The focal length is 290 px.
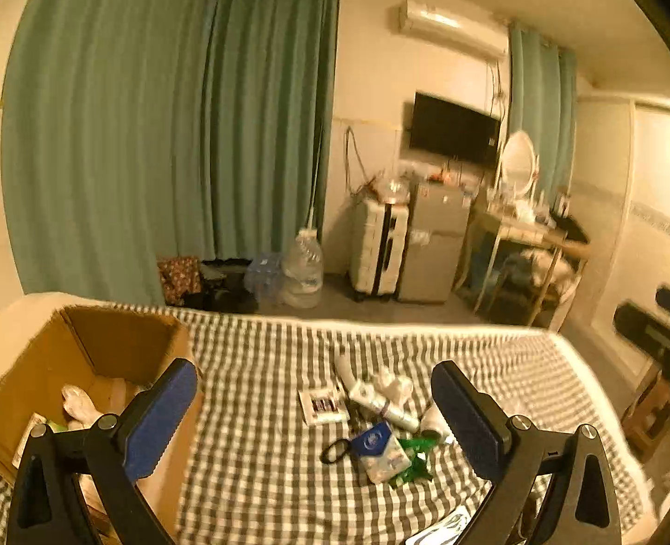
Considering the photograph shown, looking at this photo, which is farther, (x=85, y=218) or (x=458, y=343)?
(x=85, y=218)

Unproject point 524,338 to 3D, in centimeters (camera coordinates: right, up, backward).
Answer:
(41.5, -13.9, -51.0)

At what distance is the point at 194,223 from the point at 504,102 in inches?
94.85

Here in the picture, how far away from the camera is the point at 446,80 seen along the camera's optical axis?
5.024 ft

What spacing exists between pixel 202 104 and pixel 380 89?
3.847ft

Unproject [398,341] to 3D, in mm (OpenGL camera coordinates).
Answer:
(110, -116, -471)

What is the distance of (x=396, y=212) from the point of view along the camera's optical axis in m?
1.515

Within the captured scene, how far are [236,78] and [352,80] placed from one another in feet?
2.557

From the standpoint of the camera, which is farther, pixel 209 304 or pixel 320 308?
pixel 320 308

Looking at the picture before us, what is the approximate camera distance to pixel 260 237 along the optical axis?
1.993m

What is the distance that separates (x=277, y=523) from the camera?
0.202 meters

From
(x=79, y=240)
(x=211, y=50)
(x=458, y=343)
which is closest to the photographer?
(x=458, y=343)

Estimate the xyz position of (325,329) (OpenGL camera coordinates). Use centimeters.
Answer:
(-1.7, -10.0, -50.1)

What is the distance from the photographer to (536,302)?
1.299 meters

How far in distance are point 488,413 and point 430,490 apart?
0.289 metres

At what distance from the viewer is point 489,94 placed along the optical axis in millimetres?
1552

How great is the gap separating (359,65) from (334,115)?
410mm

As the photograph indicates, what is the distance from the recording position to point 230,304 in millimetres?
1425

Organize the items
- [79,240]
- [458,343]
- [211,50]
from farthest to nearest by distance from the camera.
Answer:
[211,50] > [79,240] > [458,343]

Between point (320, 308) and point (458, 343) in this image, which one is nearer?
point (458, 343)

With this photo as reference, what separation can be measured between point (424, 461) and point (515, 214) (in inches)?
72.25

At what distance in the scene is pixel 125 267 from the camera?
0.955m

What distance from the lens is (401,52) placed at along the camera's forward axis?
4.824 feet
